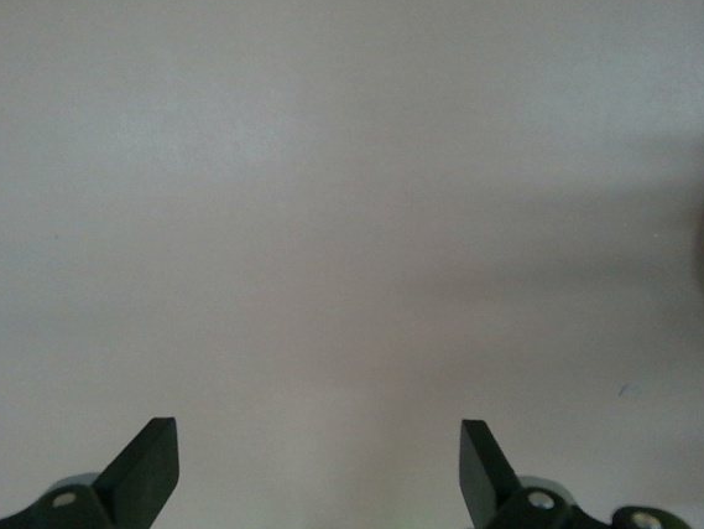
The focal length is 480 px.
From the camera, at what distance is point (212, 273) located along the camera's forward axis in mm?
600

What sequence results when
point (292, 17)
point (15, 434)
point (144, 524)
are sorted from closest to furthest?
point (144, 524), point (292, 17), point (15, 434)

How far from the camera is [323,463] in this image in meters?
0.652

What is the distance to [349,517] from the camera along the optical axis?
2.191 ft

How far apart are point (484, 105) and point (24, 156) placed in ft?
1.817

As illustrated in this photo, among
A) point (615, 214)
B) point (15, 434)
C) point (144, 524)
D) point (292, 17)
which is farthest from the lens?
point (15, 434)

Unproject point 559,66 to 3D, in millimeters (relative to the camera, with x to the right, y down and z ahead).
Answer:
(234, -223, 539)

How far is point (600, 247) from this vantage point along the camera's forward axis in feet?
1.905

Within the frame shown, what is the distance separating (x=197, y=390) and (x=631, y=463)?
0.590 m

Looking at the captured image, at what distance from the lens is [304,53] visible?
0.543m

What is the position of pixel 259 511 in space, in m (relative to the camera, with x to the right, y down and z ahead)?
(-0.131, 0.348, 0.670)

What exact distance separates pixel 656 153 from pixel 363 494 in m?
0.572

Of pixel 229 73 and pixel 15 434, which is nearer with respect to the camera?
pixel 229 73

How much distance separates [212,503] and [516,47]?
2.320 feet

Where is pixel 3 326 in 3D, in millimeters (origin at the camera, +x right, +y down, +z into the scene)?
(-460, 82, 623)

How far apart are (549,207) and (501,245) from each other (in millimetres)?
72

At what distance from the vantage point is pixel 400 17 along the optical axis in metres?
0.533

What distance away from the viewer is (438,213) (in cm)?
57.7

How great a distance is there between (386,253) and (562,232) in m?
0.213

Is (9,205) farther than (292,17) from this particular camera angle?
Yes

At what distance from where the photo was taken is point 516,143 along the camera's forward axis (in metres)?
0.557

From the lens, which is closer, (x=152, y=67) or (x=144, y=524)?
(x=144, y=524)

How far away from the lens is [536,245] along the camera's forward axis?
58.2 centimetres
